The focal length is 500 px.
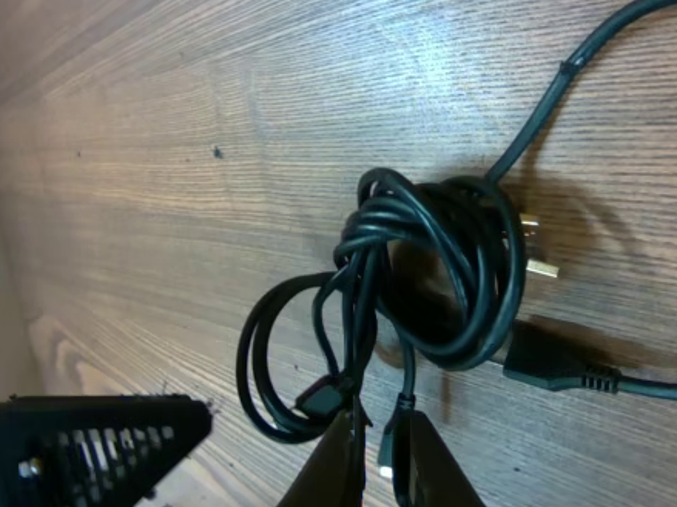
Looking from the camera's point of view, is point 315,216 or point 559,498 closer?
point 559,498

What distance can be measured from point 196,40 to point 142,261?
0.699ft

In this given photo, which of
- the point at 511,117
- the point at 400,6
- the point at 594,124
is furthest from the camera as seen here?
the point at 400,6

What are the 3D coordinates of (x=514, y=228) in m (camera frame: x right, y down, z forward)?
(0.059, -0.008, 0.162)

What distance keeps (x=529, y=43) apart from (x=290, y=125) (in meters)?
0.140

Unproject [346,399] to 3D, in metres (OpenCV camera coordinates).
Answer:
(0.004, 0.068, 0.233)

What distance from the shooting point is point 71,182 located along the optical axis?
1.742 ft

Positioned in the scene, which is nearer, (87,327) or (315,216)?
(315,216)

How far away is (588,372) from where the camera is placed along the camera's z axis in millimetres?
181

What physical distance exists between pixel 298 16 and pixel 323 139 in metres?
0.062

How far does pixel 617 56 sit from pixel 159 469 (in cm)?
22.3

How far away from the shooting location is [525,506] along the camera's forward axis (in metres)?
0.227

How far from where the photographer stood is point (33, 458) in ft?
0.624

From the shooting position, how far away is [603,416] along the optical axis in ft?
0.619

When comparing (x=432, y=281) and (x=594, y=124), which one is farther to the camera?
(x=432, y=281)

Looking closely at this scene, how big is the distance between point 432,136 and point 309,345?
6.24 inches

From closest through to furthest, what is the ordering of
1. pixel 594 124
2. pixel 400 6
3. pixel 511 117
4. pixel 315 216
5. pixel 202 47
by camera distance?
1. pixel 594 124
2. pixel 511 117
3. pixel 400 6
4. pixel 315 216
5. pixel 202 47

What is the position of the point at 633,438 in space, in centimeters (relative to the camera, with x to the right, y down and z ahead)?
(11.3, 7.1, 18.2)

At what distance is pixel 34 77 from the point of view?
536mm

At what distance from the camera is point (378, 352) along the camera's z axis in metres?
0.271

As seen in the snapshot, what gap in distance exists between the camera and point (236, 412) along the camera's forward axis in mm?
404

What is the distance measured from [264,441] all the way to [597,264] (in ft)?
0.956

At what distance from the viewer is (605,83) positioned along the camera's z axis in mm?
160
